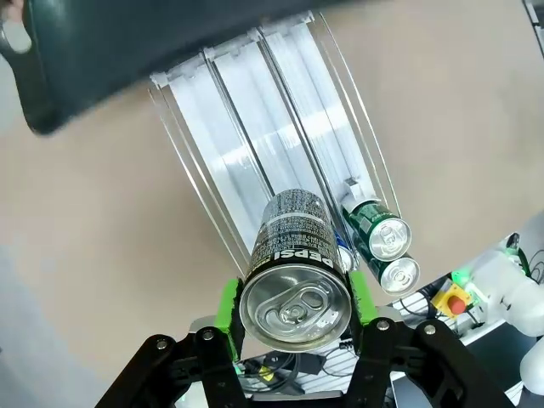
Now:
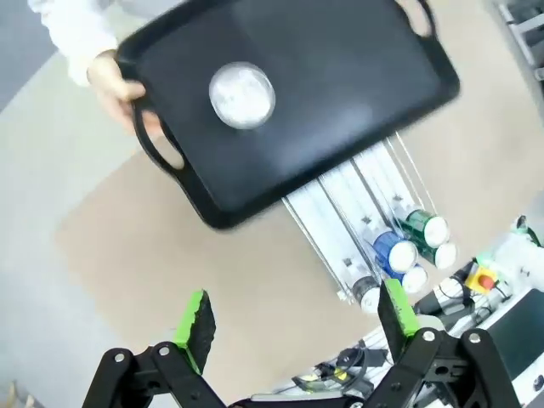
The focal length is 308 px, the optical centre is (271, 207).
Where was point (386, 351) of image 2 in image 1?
[324, 357]
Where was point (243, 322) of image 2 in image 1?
[142, 300]
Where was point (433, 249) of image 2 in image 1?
[382, 263]
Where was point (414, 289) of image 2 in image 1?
hidden
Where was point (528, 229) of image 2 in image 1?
[519, 250]
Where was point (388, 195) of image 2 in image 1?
[340, 174]
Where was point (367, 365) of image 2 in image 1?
[298, 371]
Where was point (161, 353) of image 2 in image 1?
on the gripper
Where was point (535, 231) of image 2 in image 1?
[527, 255]
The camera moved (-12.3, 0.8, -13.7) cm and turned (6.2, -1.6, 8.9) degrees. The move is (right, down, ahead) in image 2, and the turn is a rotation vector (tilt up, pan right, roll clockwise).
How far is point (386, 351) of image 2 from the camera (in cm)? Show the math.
Same point in image 1: (324, 357)
Lens distortion: too large to triangulate
Depth ~ 80.1 cm
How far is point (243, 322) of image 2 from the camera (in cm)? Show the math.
Same point in image 1: (142, 300)
Lens distortion: too large to triangulate
Depth ~ 61.9 cm
